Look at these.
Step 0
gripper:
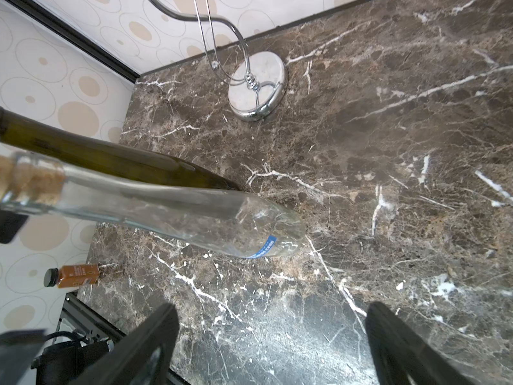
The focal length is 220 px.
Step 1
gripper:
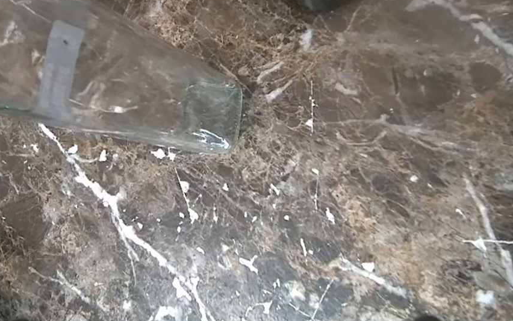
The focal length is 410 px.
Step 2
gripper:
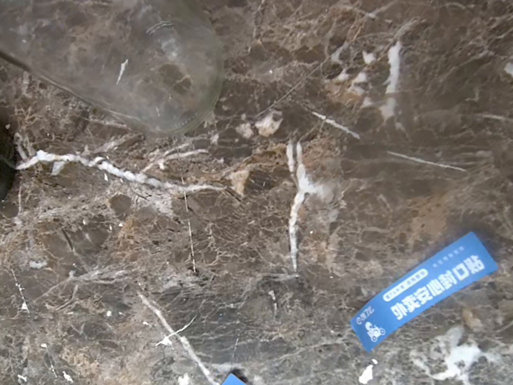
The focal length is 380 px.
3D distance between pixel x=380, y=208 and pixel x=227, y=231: 8.9 centimetres
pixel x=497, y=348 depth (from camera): 19.6 centimetres
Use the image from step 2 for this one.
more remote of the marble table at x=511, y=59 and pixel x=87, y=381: Pixel x=87, y=381
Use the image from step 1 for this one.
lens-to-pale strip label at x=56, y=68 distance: 15.6 centimetres
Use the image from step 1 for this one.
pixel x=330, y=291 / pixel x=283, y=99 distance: 12.4 centimetres
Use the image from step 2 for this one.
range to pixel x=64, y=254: 26.0 centimetres
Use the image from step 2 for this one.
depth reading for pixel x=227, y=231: 23.5 centimetres
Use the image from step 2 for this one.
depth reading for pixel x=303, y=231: 22.5 centimetres
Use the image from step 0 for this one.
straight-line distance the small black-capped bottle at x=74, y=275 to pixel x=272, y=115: 65.0 centimetres
